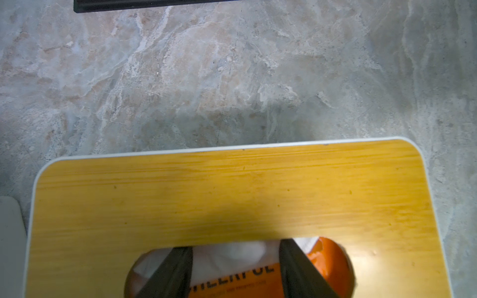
gripper aim correction toward the tissue box @ x=232, y=196: 0.002 m to the left and 0.029 m up.
sideways alignment to the orange pack @ x=328, y=258: 0.050 m to the right.
tool tip to the white tissue paper @ x=232, y=254: 0.007 m.
remaining end effector advance to the tissue box @ x=232, y=196: 0.006 m.
